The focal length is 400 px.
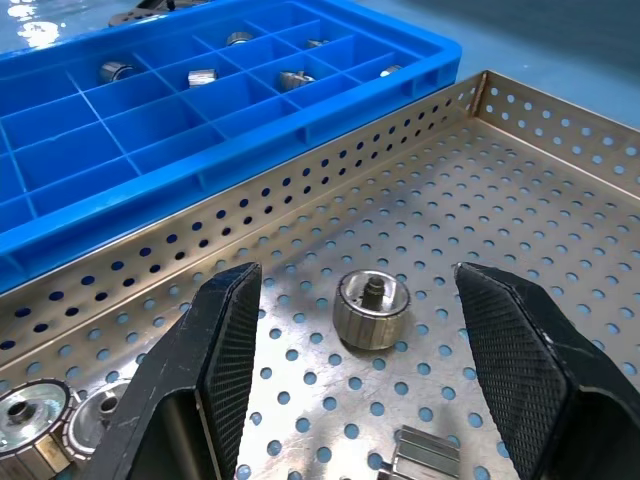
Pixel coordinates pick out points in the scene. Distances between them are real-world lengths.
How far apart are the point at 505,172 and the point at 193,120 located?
23.2 centimetres

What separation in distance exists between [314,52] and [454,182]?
16.9cm

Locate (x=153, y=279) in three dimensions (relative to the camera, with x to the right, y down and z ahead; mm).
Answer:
(-89, 20, 213)

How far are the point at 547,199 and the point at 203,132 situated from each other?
0.237 metres

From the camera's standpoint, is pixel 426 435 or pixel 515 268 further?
pixel 515 268

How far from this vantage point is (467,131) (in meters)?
0.316

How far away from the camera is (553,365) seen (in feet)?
0.203

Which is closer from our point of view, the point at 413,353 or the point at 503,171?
the point at 413,353

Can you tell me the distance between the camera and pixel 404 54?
31.7 cm

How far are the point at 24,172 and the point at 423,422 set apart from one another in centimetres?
28.1

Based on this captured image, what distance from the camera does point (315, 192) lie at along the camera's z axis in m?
0.254

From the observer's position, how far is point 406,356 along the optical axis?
0.620ft

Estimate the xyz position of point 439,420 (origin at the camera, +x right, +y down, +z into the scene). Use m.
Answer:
(0.053, 0.077, 0.169)

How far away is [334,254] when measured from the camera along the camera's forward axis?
0.232 m

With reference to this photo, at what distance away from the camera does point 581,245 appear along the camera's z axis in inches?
9.16

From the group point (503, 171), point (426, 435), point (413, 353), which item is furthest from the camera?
point (503, 171)

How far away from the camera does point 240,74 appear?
1.022ft

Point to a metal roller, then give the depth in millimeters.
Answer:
(370,308), 181 millimeters
